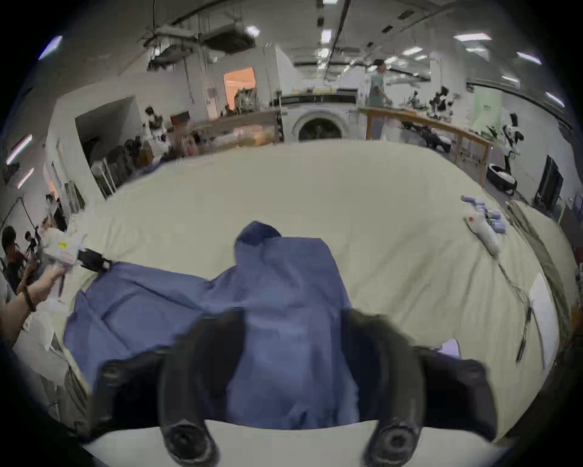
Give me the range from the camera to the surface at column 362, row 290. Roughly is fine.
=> ~8 inches
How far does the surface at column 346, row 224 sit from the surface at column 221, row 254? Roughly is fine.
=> ~9 inches
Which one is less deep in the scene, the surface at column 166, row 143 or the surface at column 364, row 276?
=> the surface at column 364, row 276
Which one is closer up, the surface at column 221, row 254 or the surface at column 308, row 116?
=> the surface at column 221, row 254
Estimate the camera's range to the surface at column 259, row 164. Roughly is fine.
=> ~24 inches
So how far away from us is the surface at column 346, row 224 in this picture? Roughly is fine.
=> ~12 inches
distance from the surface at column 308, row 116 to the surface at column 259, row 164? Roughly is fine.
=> ~34 inches
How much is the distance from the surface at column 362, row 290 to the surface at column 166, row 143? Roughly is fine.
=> ~171 inches
